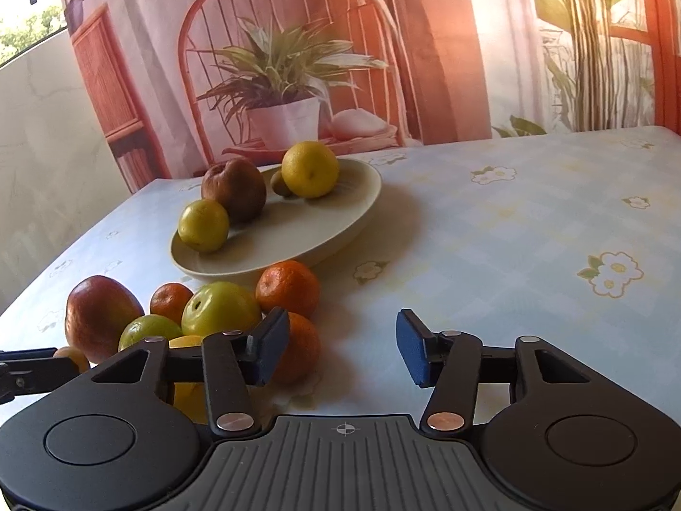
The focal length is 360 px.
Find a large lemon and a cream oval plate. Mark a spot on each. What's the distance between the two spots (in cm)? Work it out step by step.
Large lemon: pixel (311, 165), depth ≈ 32.0 cm
Cream oval plate: pixel (303, 229), depth ≈ 30.2 cm
Gap across the image ≈ 5.9 cm
Depth gap = 32.0 - 30.2 = 1.8 cm
Straight-line distance = sqrt(gap across the image^2 + depth gap^2) = sqrt(5.9^2 + 1.8^2) = 6.2 cm
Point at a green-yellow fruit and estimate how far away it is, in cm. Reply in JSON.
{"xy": [204, 223], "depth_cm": 28.9}
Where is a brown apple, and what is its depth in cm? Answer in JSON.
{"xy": [233, 184], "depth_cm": 31.8}
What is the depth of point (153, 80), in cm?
59.7
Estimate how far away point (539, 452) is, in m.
0.045
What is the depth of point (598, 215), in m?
0.218
